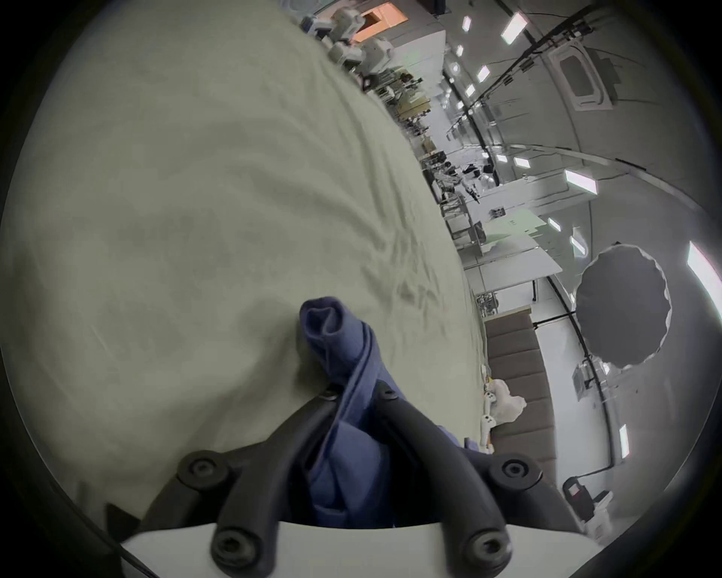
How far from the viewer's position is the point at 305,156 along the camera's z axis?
0.180m

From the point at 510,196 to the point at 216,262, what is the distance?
6.442m

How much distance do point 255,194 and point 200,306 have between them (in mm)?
84

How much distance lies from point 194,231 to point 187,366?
67 millimetres

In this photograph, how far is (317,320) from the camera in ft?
0.382

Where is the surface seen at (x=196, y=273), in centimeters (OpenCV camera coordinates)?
(-8.2, -0.8, 8.5)

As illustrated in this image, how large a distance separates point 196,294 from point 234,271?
0.086ft

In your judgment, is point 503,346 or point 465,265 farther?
point 465,265

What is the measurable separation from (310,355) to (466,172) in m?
4.322

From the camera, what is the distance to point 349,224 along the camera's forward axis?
0.219 m

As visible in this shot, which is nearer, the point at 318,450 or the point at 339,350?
the point at 318,450

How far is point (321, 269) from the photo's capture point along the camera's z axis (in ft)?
0.542

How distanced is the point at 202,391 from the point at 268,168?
6.13 inches

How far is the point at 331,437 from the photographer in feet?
0.220

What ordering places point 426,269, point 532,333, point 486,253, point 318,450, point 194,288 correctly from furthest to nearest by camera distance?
point 486,253
point 532,333
point 426,269
point 194,288
point 318,450

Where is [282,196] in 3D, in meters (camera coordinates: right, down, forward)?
(-0.060, -0.071, 0.146)

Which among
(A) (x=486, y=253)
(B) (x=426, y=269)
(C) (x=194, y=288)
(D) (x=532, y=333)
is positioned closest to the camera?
(C) (x=194, y=288)

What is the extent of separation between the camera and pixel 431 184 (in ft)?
11.324

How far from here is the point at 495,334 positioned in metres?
1.181

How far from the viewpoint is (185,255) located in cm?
8.1

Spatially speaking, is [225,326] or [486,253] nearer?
[225,326]

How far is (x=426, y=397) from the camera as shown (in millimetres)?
281

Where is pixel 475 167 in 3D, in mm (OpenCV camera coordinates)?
(2109, -2258, 3169)
